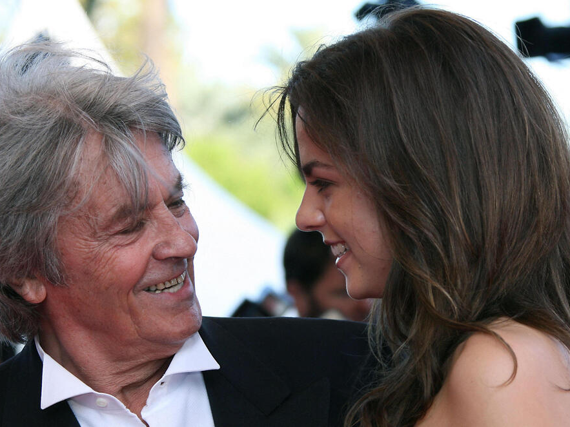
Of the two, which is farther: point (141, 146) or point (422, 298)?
point (141, 146)

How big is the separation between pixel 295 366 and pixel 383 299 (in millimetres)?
438

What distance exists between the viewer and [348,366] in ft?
7.11

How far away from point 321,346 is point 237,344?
252 mm

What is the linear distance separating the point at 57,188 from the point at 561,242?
1299mm

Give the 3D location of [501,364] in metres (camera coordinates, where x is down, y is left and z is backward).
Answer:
(0.30, -0.43, -1.44)

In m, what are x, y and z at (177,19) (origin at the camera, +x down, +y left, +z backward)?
(-5.41, 2.98, -20.15)

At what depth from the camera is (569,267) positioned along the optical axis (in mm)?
1763

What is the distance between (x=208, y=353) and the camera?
205 cm

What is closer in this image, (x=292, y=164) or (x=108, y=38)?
(x=292, y=164)

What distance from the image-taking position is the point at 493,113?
1684 mm

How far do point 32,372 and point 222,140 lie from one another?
18574 mm

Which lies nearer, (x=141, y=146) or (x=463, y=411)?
(x=463, y=411)

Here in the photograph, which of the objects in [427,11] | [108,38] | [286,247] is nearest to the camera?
[427,11]

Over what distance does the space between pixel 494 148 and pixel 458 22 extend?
366 millimetres

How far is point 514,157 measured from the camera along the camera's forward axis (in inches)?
65.5

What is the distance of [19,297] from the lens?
2130 millimetres

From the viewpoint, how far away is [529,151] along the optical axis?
5.51ft

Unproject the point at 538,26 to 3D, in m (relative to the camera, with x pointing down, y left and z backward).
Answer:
(-0.76, -1.03, -2.96)

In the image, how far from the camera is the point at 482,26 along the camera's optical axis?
184 cm

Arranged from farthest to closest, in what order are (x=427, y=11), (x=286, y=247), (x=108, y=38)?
(x=286, y=247) > (x=108, y=38) > (x=427, y=11)

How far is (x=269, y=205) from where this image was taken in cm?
1956

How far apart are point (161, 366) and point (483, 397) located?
1015 millimetres
